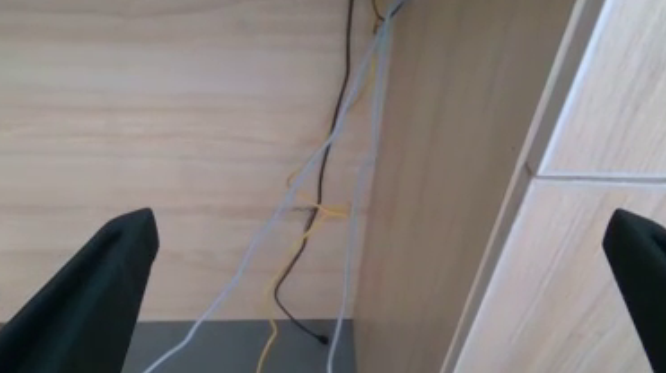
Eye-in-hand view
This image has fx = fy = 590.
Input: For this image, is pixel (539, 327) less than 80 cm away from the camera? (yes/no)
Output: yes
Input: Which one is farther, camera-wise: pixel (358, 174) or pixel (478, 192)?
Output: pixel (358, 174)
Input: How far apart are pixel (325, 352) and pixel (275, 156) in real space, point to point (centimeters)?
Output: approximately 44.6 cm
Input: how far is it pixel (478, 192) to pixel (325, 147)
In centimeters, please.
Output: approximately 54.7 cm
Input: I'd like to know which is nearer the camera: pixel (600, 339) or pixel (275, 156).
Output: pixel (600, 339)
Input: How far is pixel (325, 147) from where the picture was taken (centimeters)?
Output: approximately 98.2 cm
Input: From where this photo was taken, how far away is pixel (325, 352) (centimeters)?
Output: approximately 120.7 cm
